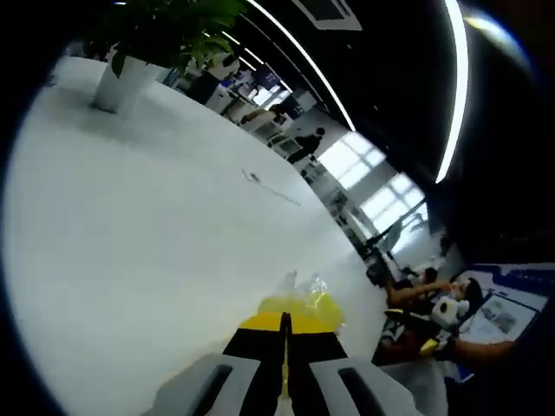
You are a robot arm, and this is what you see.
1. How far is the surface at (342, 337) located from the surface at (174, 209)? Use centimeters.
38.4 cm.
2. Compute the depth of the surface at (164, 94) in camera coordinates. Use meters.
0.416 m.
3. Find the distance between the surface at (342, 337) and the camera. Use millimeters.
314 mm.
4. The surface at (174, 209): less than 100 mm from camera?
No.
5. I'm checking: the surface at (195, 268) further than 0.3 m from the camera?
No.
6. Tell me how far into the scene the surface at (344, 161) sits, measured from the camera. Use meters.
4.779 m.
